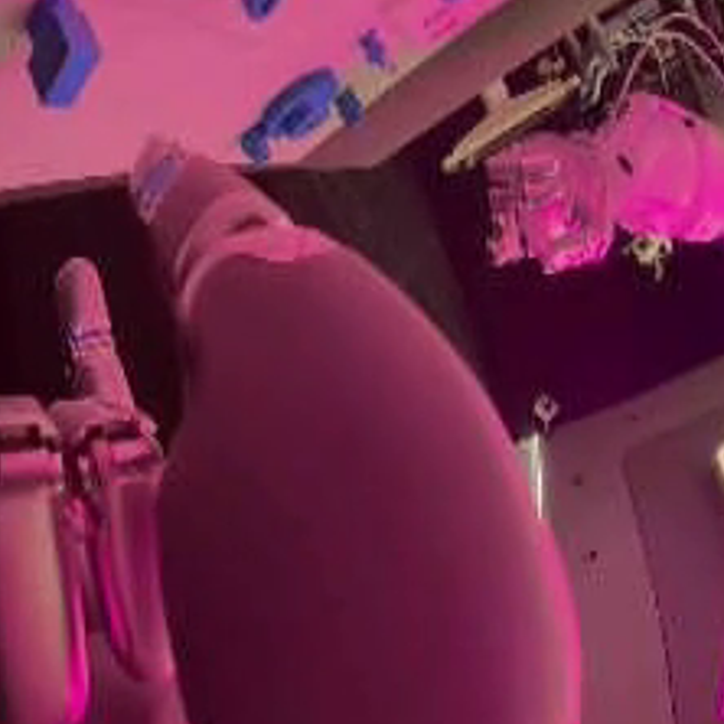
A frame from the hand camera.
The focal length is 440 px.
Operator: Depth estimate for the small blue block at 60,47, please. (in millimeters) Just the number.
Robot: 91
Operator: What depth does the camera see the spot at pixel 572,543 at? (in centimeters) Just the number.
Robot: 199.6
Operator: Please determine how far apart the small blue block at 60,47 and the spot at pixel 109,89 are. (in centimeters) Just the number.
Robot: 7.0
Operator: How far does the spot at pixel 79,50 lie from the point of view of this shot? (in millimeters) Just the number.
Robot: 93
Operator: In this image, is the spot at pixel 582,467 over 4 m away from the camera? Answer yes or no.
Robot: No.
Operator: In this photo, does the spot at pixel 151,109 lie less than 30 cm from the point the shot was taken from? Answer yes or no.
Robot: Yes.
